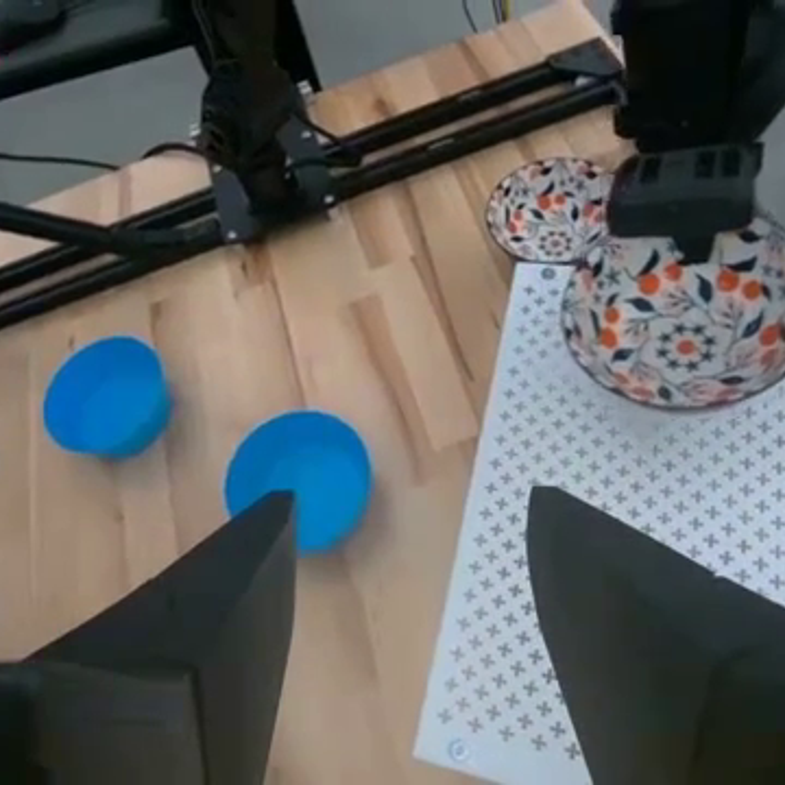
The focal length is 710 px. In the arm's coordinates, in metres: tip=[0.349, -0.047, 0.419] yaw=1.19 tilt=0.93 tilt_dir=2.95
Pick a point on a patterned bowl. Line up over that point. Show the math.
Patterned bowl: at (690, 330)
Going straight down, the gripper lands at: (515, 729)
Gap right in the picture ≈ 0.121 m
Gap up in the picture ≈ 0.196 m
Picture right, in the arm's axes = (cos(yaw), sin(yaw)) = (cos(1.19), sin(1.19)) = (0.372, 0.928)
Picture up, in the arm's axes = (-sin(yaw), cos(yaw)) = (-0.928, 0.372)
Move = gap right * picture right + gap up * picture up = 0.121 * (0.372, 0.928) + 0.196 * (-0.928, 0.372) = (-0.137, 0.185) m
Target = tip + move = (0.349, -0.047) + (-0.137, 0.185) = (0.212, 0.138) m
Length of the move = sqrt((-0.137)^2 + 0.185^2) = 0.230 m
Lined up already (within 0.02 m)? 0.230 >= 0.02, so no
